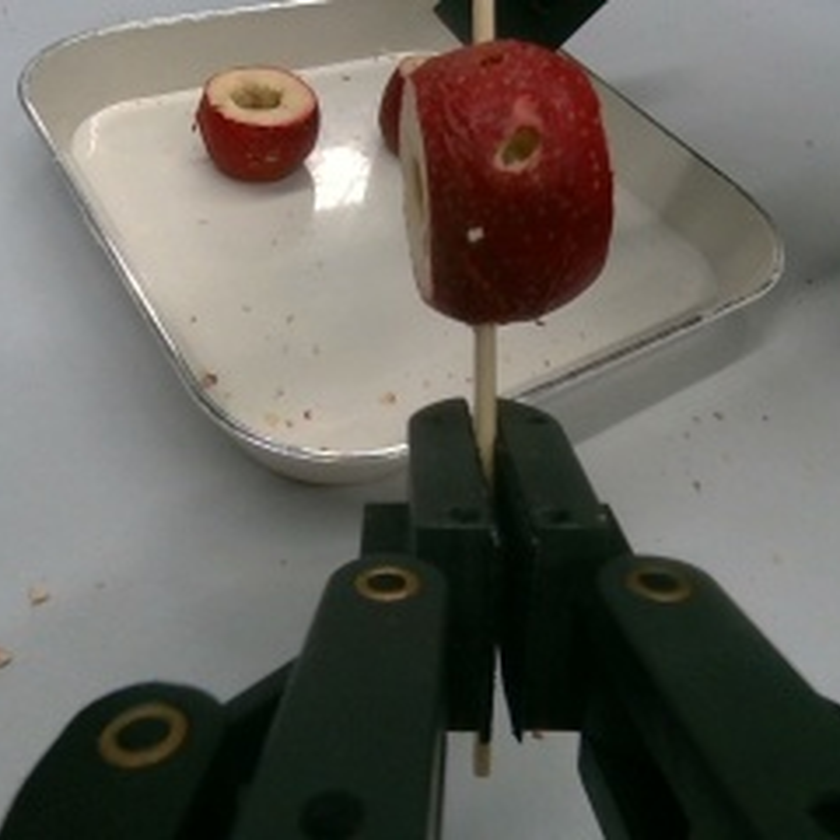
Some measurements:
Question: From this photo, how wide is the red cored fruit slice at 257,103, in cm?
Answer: My estimate is 2.8 centimetres.

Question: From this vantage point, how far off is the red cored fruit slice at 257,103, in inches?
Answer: Depth: 7.5 inches.

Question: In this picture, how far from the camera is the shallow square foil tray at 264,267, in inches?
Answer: That's 6.9 inches.

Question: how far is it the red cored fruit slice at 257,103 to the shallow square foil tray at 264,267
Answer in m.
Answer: 0.049 metres

